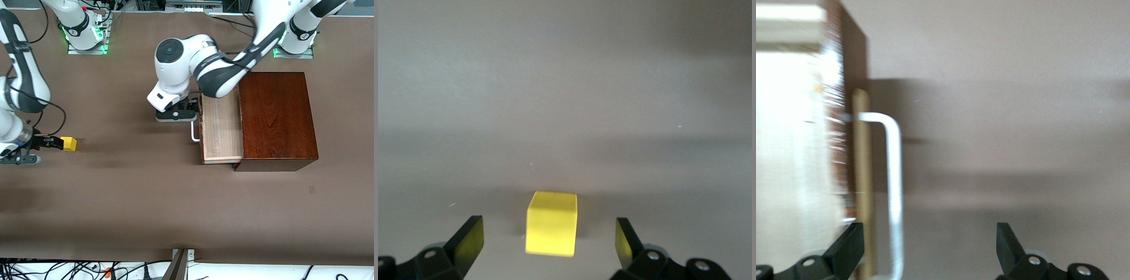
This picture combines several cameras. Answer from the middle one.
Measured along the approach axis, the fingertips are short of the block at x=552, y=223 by 5.5 cm.
